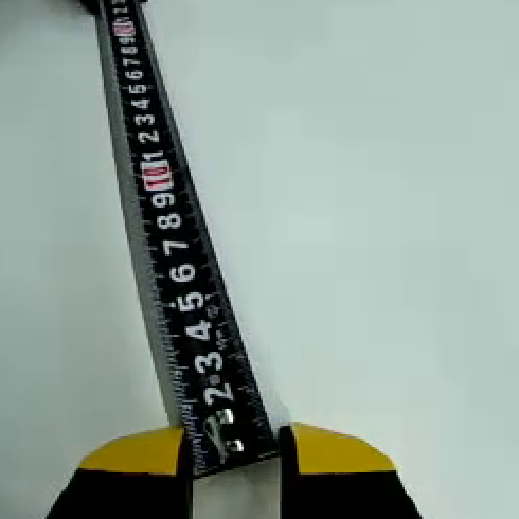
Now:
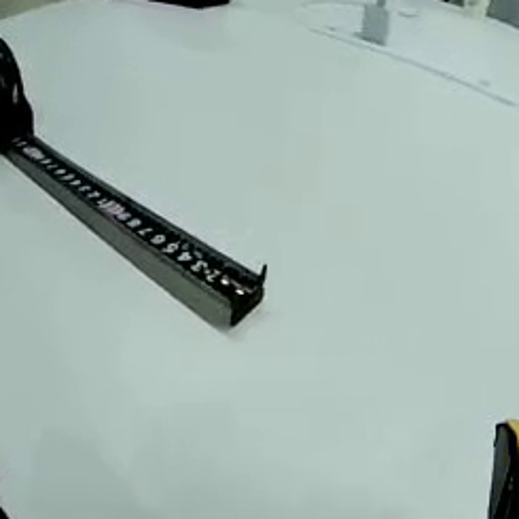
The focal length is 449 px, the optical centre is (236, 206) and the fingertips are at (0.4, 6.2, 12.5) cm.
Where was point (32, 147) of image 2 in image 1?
[129, 19]
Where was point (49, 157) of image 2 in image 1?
[138, 42]
